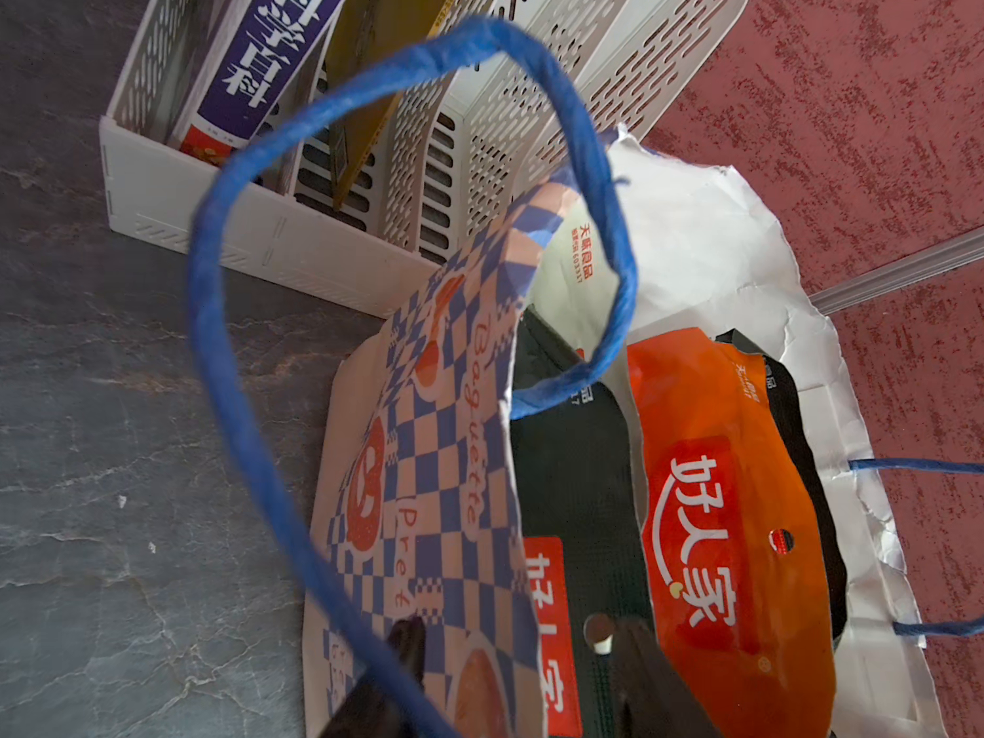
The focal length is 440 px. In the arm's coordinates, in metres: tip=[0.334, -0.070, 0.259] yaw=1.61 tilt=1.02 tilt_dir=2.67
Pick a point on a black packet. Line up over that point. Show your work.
Black packet: at (576, 475)
Going straight down, the gripper lands at: (468, 630)
Offset right in the picture ≈ 0.025 m
Offset up in the picture ≈ 0.037 m
Picture right, in the arm's axes = (cos(yaw), sin(yaw)) = (cos(1.61), sin(1.61)) = (-0.039, 0.999)
Picture up, in the arm's axes = (-sin(yaw), cos(yaw)) = (-0.999, -0.039)
Move = offset right × picture right + offset up × picture up = 0.025 × (-0.039, 0.999) + 0.037 × (-0.999, -0.039) = (-0.038, 0.024) m
Target = tip + move = (0.334, -0.070) + (-0.038, 0.024) = (0.296, -0.046) m
Length of the move = √((-0.038)² + 0.024²) = 0.045 m
Already lined up (within 0.02 m)? 0.045 ≥ 0.02, so no
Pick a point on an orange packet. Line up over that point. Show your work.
Orange packet: at (732, 544)
Going straight down, the gripper lands at: (468, 630)
Offset right in the picture ≈ 0.124 m
Offset up in the picture ≈ 0.022 m
Picture right, in the arm's axes = (cos(yaw), sin(yaw)) = (cos(1.61), sin(1.61)) = (-0.039, 0.999)
Picture up, in the arm's axes = (-sin(yaw), cos(yaw)) = (-0.999, -0.039)
Move = offset right × picture right + offset up × picture up = 0.124 × (-0.039, 0.999) + 0.022 × (-0.999, -0.039) = (-0.027, 0.123) m
Target = tip + move = (0.334, -0.070) + (-0.027, 0.123) = (0.307, 0.053) m
Length of the move = √((-0.027)² + 0.123²) = 0.126 m
Already lined up (within 0.02 m)? 0.126 ≥ 0.02, so no
